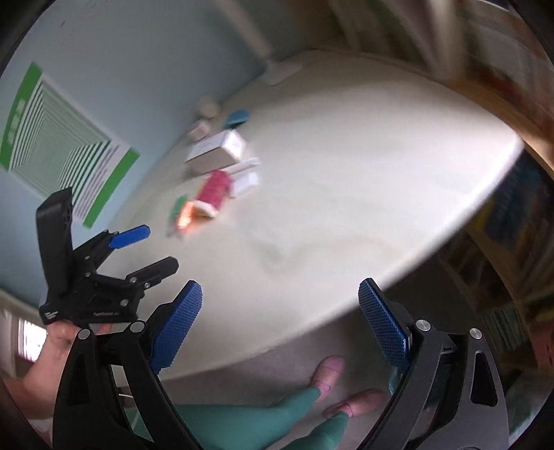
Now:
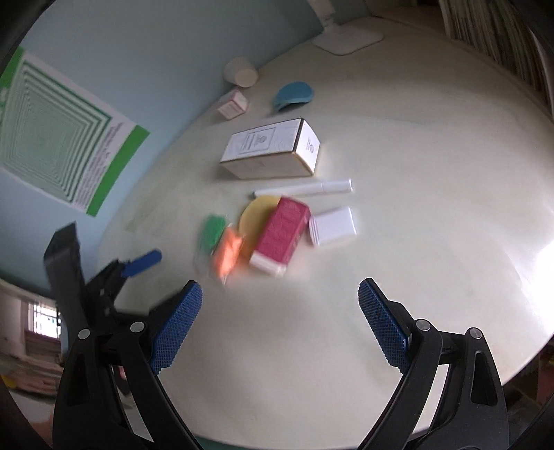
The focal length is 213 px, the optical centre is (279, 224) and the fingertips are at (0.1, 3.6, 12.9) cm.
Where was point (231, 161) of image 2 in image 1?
[190, 160]
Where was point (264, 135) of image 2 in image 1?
[209, 141]
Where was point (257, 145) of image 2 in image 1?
[205, 148]
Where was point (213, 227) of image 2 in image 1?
[179, 204]
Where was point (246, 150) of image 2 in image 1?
[198, 152]
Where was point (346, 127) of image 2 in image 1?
[263, 131]
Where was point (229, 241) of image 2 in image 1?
[186, 206]
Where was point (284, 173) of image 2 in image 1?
[223, 164]
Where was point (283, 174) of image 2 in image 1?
[223, 165]
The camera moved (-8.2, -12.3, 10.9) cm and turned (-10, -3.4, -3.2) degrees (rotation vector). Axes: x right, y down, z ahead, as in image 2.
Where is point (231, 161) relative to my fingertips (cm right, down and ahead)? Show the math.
Match in image 1: (190, 160)
Lens distortion: too large to triangulate
Depth by eye ≈ 25.5 cm
Right of the camera ≈ -6.1 cm
Down from the camera ≈ -8.0 cm
From the fingertips = (right, down, depth) − fingertips = (-6.1, -8.0, 25.5) − (0.1, 3.6, 12.9) = (-6.2, -11.6, 12.6) cm
Between the fingers? no
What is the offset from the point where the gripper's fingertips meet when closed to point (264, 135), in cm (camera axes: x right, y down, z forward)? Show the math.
Match in image 1: (209, 141)
Lens distortion: too large to triangulate
Depth by eye ≈ 23.2 cm
Right of the camera ≈ -1.8 cm
Down from the camera ≈ -10.5 cm
From the fingertips = (right, down, depth) − fingertips = (-1.8, -10.5, 23.2) − (0.1, 3.6, 12.9) = (-1.9, -14.1, 10.3) cm
Between the fingers? no
